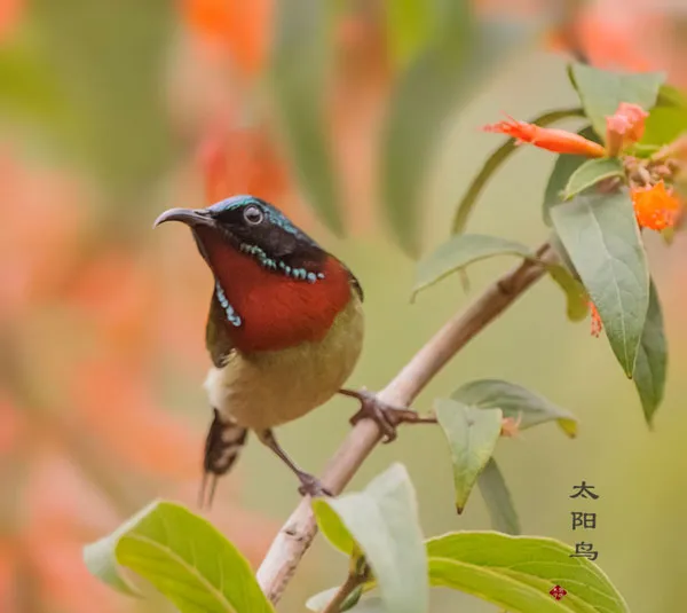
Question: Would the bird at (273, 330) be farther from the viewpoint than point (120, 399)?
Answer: no

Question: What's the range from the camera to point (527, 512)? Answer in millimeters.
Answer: About 395 millimeters from the camera.

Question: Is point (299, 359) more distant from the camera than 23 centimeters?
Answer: yes

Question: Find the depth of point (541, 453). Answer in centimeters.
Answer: About 40.8 centimeters.

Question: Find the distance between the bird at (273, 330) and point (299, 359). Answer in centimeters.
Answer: Somewhere around 1.0 centimeters.

